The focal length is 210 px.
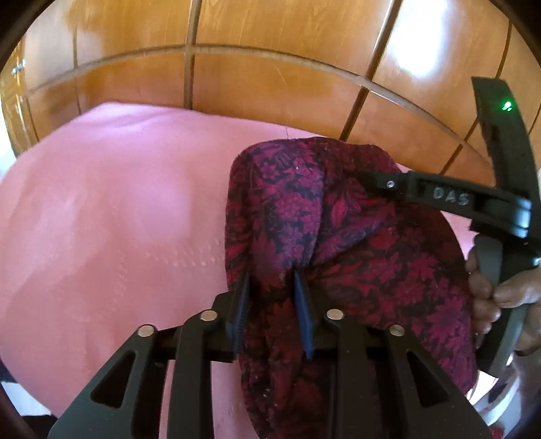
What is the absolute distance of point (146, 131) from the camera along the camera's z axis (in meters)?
0.332

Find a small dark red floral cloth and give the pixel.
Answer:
(355, 256)

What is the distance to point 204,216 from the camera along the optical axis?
24.7cm

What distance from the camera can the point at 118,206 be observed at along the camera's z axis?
0.235 m

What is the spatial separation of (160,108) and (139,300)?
0.433 meters

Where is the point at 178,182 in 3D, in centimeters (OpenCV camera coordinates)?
(-12.8, -6.1, 27.0)

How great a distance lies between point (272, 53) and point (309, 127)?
20.3 centimetres

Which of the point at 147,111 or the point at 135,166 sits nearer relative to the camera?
the point at 135,166

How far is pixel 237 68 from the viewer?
0.343 meters

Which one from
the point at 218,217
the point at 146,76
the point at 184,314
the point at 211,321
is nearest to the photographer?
the point at 211,321

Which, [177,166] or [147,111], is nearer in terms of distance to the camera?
[177,166]

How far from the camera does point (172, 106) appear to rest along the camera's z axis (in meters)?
0.407

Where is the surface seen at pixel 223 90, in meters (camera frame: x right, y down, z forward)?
(-0.103, -0.300, 0.385)

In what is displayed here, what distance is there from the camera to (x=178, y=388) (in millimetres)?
42

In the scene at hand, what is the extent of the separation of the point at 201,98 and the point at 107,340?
486mm

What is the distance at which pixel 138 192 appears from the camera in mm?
252

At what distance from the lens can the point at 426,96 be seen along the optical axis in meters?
0.332

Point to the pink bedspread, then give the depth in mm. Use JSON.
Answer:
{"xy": [118, 220], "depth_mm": 225}
